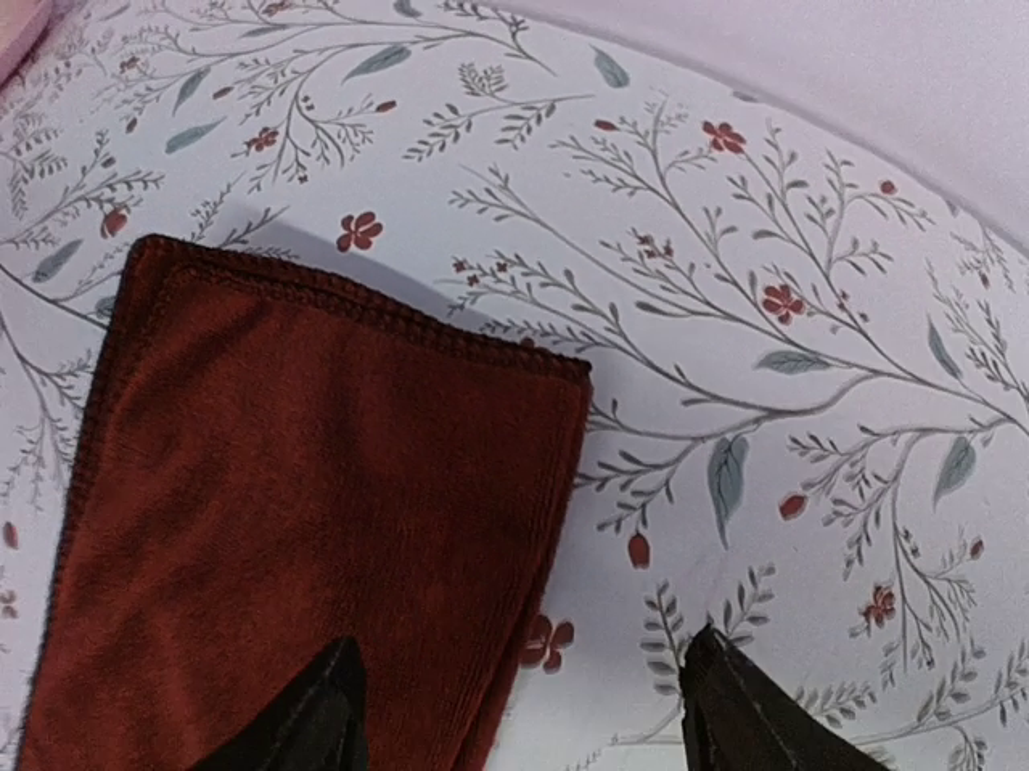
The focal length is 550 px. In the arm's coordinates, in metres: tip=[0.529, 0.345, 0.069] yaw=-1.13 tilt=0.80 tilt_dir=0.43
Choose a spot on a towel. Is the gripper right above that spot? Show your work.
Towel: at (315, 465)
Going straight down, the gripper lands at: (522, 639)
Error right in the picture ~ -0.054 m
Error up in the picture ~ 0.045 m
Picture right, in the arm's axes = (cos(yaw), sin(yaw)) = (cos(-1.13), sin(-1.13)) = (0.427, -0.904)
Picture up, in the arm's axes = (-sin(yaw), cos(yaw)) = (0.904, 0.427)
Move = error right * picture right + error up * picture up = -0.054 * (0.427, -0.904) + 0.045 * (0.904, 0.427) = (0.018, 0.068) m
Target = tip + move = (0.529, 0.345) + (0.018, 0.068) = (0.547, 0.413) m
Length of the move = sqrt(0.018**2 + 0.068**2) = 0.070 m
Lined up (within 0.02 m)? 0.070 >= 0.02, so no
